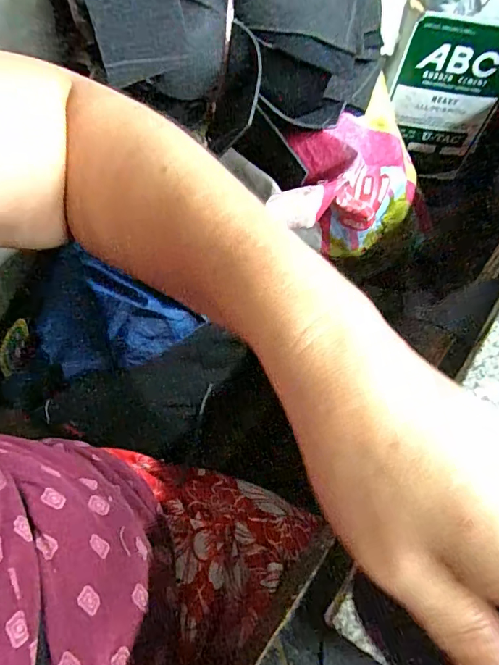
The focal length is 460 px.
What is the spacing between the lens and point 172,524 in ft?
1.269

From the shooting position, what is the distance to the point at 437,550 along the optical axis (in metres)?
0.116

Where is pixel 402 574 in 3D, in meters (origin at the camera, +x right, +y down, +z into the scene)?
(0.043, 0.068, 0.122)

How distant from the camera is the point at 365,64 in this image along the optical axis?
45.8cm

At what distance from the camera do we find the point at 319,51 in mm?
417

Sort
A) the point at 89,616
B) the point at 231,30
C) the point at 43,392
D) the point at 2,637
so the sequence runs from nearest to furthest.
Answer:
the point at 2,637
the point at 89,616
the point at 231,30
the point at 43,392

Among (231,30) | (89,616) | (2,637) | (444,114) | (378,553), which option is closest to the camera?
(378,553)

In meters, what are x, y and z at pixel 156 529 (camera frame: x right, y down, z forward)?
(-0.074, 0.158, 0.365)

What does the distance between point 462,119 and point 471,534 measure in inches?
24.50

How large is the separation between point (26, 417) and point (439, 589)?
44.2cm

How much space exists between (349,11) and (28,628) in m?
0.524

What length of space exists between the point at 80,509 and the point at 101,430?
15.5 cm

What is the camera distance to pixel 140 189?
0.679 ft

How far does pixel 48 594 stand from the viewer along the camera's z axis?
0.892 feet

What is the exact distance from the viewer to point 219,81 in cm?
44.3

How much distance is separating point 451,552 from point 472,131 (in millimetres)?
639

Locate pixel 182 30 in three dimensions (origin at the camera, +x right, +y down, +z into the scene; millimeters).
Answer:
(-54, -249, 400)

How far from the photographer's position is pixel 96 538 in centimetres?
31.5

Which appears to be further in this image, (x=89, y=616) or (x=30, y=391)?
(x=30, y=391)

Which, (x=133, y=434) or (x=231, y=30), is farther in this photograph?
(x=133, y=434)

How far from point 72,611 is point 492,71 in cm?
66.4

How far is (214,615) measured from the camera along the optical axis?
0.373m

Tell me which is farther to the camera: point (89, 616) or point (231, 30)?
point (231, 30)
